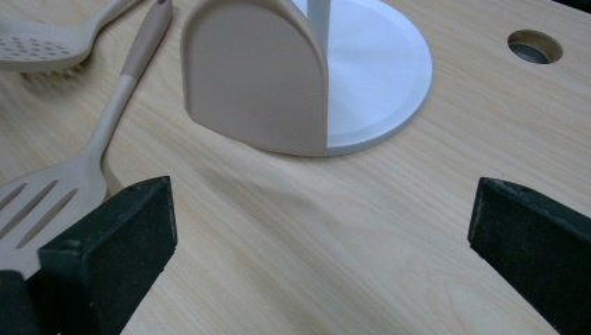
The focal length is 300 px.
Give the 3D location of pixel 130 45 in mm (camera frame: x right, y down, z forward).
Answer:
(-170, -126, 311)

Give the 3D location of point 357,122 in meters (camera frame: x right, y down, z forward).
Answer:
(0.050, -0.036, 0.243)

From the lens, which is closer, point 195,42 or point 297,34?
point 297,34

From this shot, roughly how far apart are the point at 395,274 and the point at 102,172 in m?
0.230

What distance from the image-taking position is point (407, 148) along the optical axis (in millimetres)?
242

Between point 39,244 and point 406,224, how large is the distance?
0.230m

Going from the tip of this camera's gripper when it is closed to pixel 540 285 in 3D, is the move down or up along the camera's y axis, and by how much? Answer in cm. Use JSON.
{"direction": "down", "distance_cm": 2.1}

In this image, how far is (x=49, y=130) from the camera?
10.22 inches

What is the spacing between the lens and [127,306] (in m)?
0.066

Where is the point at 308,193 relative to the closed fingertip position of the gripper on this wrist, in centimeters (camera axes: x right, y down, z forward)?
(0.1, 1.3, 11.2)

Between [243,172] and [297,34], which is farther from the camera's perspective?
[243,172]

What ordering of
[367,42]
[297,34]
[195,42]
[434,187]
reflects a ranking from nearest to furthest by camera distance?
[297,34] < [195,42] < [434,187] < [367,42]

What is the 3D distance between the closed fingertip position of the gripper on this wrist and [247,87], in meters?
0.105

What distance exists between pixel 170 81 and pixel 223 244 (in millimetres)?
168

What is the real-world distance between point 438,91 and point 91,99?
315 millimetres

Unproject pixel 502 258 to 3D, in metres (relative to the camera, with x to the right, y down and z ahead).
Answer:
(0.055, 0.024, 0.080)

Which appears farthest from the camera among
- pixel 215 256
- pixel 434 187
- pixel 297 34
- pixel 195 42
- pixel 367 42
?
pixel 367 42

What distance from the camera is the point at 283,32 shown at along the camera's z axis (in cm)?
16.2

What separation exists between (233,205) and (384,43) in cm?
20.5

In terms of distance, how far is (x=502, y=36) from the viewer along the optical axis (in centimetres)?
30.4

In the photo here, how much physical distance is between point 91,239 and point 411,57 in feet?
0.940

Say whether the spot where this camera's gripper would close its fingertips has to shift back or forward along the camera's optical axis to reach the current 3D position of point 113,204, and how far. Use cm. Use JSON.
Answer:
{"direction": "back", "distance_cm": 4.1}

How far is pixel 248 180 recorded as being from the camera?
0.231 m

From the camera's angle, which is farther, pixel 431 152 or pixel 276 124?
pixel 431 152

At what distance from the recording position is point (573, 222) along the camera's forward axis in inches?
2.55

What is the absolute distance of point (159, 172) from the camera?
9.30 inches

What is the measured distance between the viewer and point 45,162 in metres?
0.244
